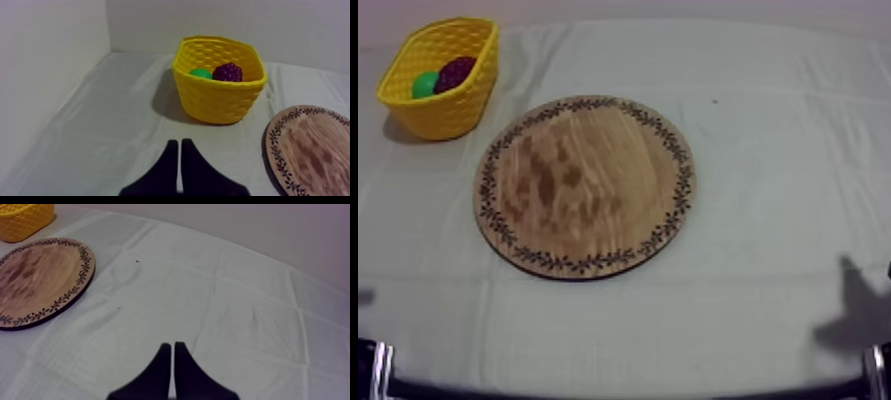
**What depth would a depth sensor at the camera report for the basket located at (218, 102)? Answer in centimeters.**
The basket located at (218, 102) sits about 35.6 centimeters away.

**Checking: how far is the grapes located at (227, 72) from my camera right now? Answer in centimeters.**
Close to 43.5 centimeters.

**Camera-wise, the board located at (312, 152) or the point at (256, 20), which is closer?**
The board located at (312, 152), I think.

